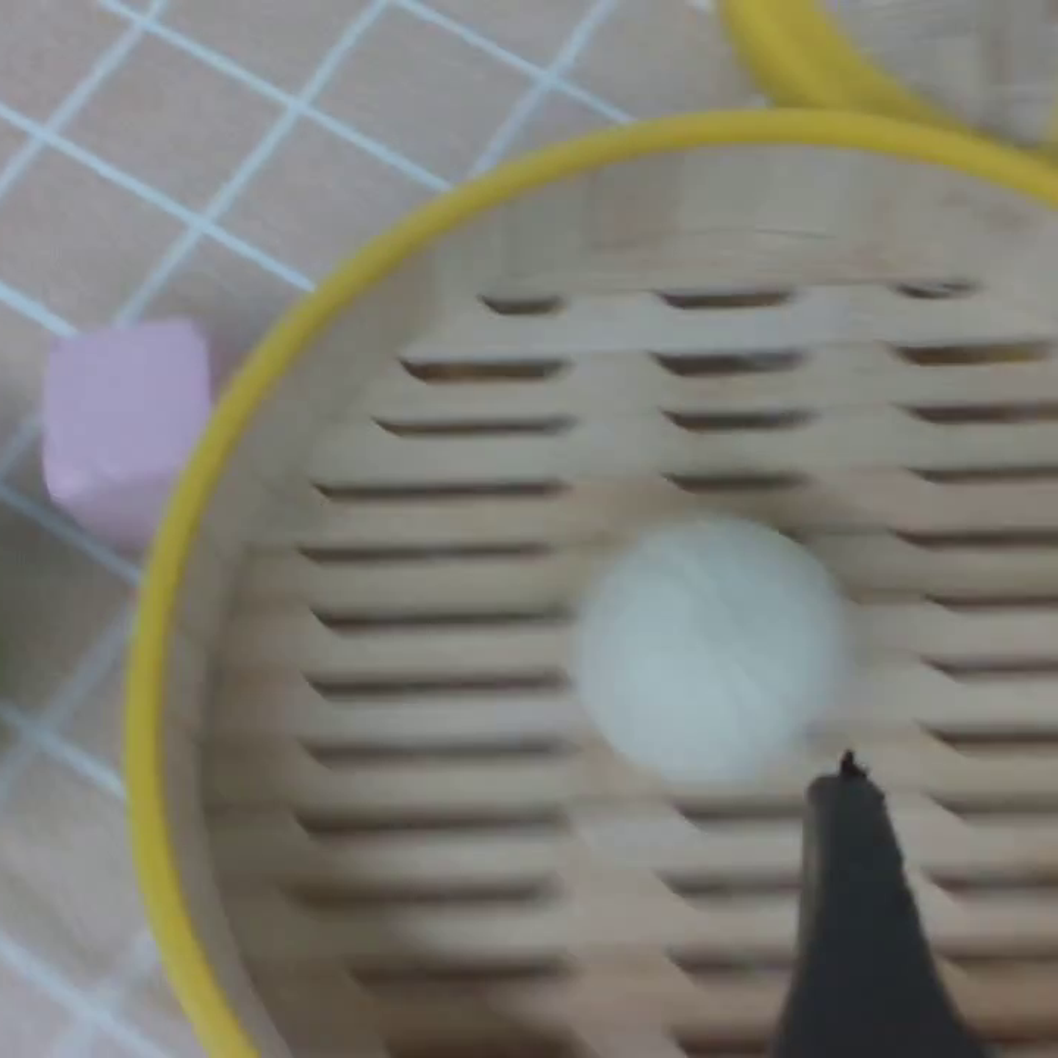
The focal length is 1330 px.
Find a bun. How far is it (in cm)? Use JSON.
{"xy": [710, 648], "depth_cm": 22.7}
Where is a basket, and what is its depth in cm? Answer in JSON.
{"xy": [184, 588], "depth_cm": 23.5}
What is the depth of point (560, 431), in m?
0.279
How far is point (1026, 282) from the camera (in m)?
0.269
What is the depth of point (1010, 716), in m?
0.258
